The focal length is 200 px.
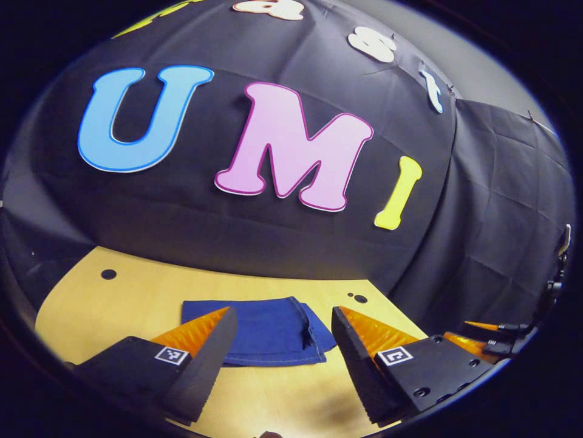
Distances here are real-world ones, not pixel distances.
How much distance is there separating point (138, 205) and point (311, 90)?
0.529 metres

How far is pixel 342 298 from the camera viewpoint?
61.8cm

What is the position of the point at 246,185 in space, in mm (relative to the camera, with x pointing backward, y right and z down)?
(-422, -101, -86)

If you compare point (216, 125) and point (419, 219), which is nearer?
point (216, 125)

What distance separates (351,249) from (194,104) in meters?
0.646

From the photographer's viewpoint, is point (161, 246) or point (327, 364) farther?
point (161, 246)

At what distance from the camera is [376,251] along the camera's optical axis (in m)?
0.669

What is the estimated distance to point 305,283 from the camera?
666 mm

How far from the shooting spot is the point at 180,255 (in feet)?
1.612

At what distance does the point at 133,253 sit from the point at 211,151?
43.9 centimetres

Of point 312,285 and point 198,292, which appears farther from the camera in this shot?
point 312,285

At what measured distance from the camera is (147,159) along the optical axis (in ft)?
1.046

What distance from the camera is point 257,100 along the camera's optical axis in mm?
348

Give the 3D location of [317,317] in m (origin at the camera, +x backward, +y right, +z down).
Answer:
(-0.480, 0.074, 0.312)

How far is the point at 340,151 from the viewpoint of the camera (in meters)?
0.451

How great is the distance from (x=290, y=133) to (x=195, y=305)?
1.729 ft

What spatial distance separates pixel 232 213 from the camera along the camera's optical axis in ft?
1.490

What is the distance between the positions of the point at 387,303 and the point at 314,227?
478mm

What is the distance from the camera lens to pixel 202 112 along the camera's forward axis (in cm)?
32.4

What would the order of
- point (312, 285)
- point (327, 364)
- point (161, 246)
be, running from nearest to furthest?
point (327, 364), point (161, 246), point (312, 285)

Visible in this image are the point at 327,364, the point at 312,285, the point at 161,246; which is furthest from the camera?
the point at 312,285

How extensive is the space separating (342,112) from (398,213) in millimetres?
432

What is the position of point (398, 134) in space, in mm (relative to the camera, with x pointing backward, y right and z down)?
(-504, 347, -309)
